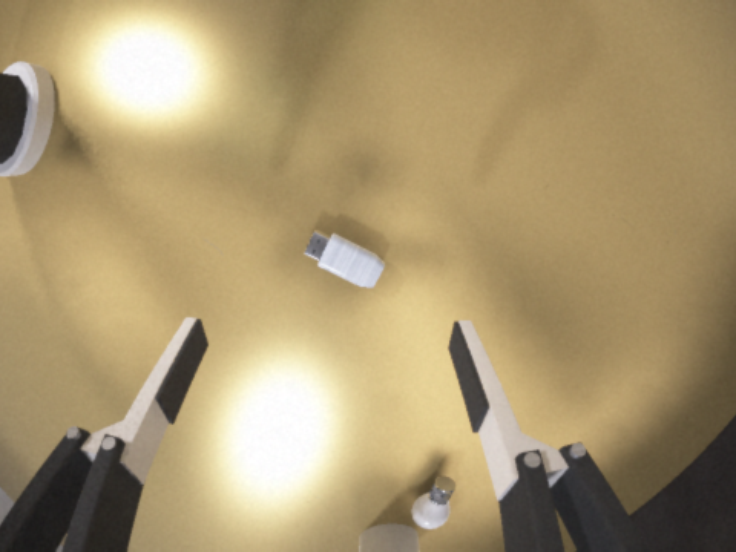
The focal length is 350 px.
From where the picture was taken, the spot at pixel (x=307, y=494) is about 24.1 centimetres away.
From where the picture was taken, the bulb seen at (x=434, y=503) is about 21.6 centimetres away.
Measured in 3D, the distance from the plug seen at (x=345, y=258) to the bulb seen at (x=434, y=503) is 19.3 centimetres.
